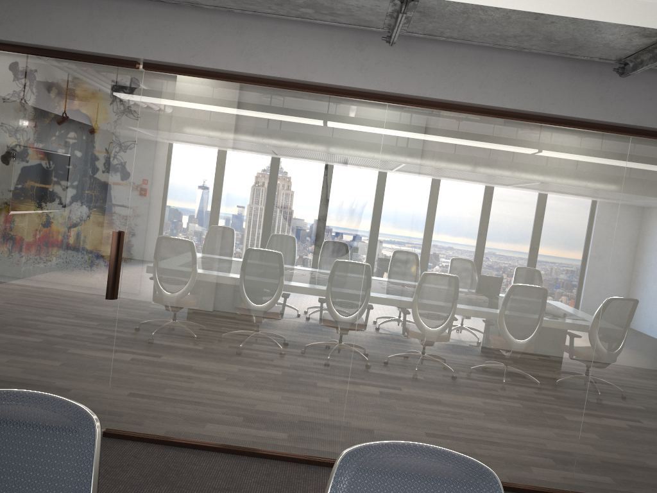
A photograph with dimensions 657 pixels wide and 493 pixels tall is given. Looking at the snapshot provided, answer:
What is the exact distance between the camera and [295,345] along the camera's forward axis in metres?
3.71

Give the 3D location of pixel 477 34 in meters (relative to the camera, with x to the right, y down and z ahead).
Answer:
(0.77, -1.09, 2.93)

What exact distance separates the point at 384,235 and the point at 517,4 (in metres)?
1.93

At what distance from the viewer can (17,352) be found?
3.73m

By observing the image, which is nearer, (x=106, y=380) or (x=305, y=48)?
(x=305, y=48)

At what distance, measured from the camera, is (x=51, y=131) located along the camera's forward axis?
11.9 ft

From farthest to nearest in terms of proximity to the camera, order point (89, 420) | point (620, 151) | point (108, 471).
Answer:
point (620, 151), point (108, 471), point (89, 420)

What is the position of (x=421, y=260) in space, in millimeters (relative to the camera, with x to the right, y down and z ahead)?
(601, 93, 3665)

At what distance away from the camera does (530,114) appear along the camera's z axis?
140 inches

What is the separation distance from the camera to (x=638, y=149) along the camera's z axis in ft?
11.8

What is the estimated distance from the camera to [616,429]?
3.73 metres

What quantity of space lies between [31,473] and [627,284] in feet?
11.6

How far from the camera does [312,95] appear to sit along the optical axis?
359cm

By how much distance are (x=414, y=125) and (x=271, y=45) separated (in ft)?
3.31

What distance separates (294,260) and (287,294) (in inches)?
8.7

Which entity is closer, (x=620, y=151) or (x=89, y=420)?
(x=89, y=420)

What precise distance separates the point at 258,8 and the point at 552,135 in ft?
6.46

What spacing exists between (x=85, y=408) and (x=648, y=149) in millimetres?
3581

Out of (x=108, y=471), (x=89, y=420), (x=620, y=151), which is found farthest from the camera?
(x=620, y=151)

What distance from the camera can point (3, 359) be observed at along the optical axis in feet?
12.3

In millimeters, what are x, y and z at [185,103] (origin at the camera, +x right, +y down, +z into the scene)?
(-905, -905, 3606)

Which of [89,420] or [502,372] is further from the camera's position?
[502,372]

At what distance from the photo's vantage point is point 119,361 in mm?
3729
